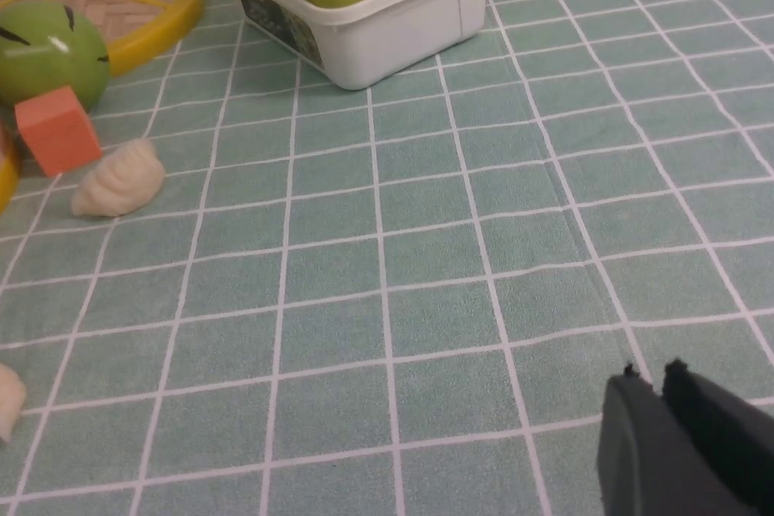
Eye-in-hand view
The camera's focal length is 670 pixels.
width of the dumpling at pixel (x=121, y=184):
33mm.
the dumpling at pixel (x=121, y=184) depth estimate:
373mm.
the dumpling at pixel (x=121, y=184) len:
55mm.
